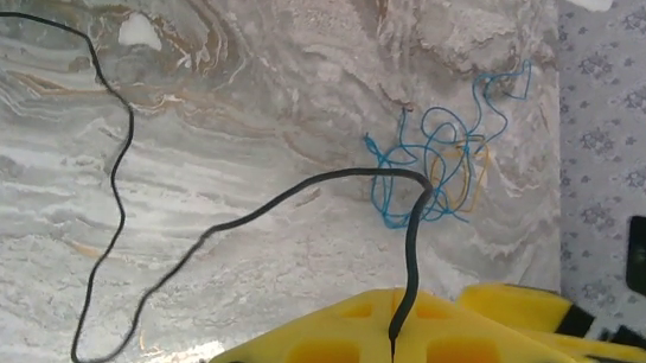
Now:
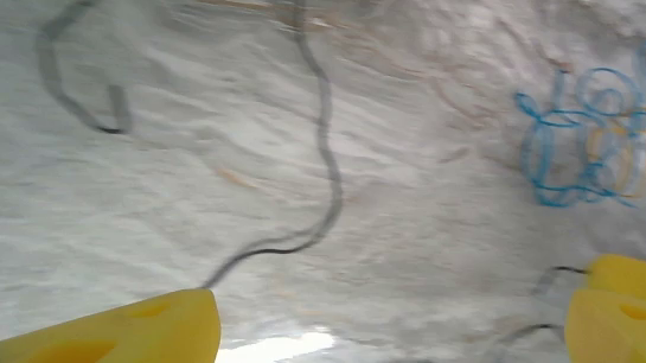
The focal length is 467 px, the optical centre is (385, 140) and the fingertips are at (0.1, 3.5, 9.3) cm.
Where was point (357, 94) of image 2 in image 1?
[211, 158]
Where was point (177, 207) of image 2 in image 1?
[35, 289]
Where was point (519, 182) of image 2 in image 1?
[369, 211]
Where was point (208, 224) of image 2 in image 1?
[68, 299]
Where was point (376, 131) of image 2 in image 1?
[232, 188]
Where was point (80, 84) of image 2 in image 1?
out of view
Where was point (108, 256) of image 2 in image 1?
out of view
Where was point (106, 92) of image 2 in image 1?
out of view
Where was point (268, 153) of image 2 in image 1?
[127, 225]
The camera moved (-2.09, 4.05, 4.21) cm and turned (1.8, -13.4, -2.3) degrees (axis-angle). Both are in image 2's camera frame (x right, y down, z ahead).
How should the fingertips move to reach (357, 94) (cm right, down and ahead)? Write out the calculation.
Same point in image 1: (211, 158)
Lens distortion: small
With the camera's turn undone = (211, 158) rotated by (-1.8, 13.4, 2.3) degrees = (326, 167)
Shift in y = 167 - 94 = 73 px
Pixels from centre = 167 - 140 = 27 px
Depth = (focal length · move down - pixels from centre · move ahead) / shift = (467 · 4.05 - 27 · 4.21) / 73 = (1891.35 - 113.67) / 73 = 1777.68 / 73 = 24.4 cm
Right of the camera = (x - centre x) · depth / focal length = (357 - 385) · 24.4 / 467 = -1.5 cm
Down from the camera = (y - centre y) · depth / focal length = (94 - 140) · 24.4 / 467 = -2.4 cm
From the fingertips = (right, down, depth) - fingertips = (-1.5, -2.4, 24.4) - (0.1, 3.5, 9.3) = (-1.6, -5.9, 15.1) cm
If I closed now, would that point be between the fingertips? no
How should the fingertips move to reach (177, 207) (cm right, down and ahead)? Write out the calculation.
Same point in image 1: (35, 289)
Lens distortion: small
With the camera's turn undone = (35, 289) rotated by (-1.8, 13.4, 2.3) degrees = (175, 274)
Shift in y = 274 - 207 = 67 px
Pixels from centre = 274 - 140 = 134 px
Depth = (focal length · move down - pixels from centre · move ahead) / shift = (467 · 4.05 - 134 · 4.21) / 67 = (1891.35 - 564.14) / 67 = 1327.21 / 67 = 19.8 cm
Right of the camera = (x - centre x) · depth / focal length = (177 - 385) · 19.8 / 467 = -8.8 cm
Down from the camera = (y - centre y) · depth / focal length = (207 - 140) · 19.8 / 467 = 2.8 cm
From the fingertips = (right, down, depth) - fingertips = (-8.8, 2.8, 19.8) - (0.1, 3.5, 9.3) = (-8.9, -0.7, 10.5) cm
If I closed now, would that point be between the fingertips? no
